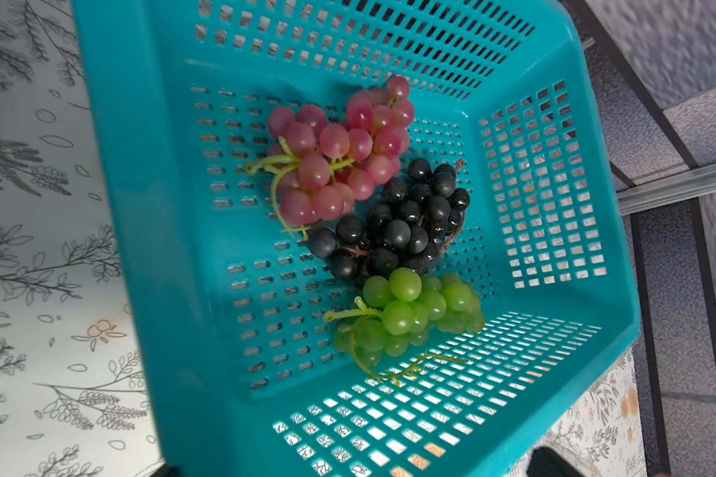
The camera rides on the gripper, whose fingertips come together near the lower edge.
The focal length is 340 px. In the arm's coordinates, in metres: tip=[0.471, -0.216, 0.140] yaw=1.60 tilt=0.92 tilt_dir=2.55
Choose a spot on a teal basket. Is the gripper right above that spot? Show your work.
Teal basket: pixel (335, 469)
Where the gripper would land: (244, 419)
Error right in the image ≈ 0.022 m
Error up in the image ≈ -0.015 m
Image right, in the arm's axes = (cos(yaw), sin(yaw)) = (cos(1.60), sin(1.60)) = (-0.029, 1.000)
Image up, in the arm's axes = (-sin(yaw), cos(yaw)) = (-1.000, -0.029)
Move = error right · image right + error up · image up = 0.022 · (-0.029, 1.000) + (-0.015) · (-1.000, -0.029) = (0.014, 0.022) m
New position = tip + move = (0.471, -0.216) + (0.014, 0.022) = (0.485, -0.194) m
Length of the move = √(0.014² + 0.022²) = 0.026 m
Lined up (within 0.02 m)? 0.026 ≥ 0.02, so no
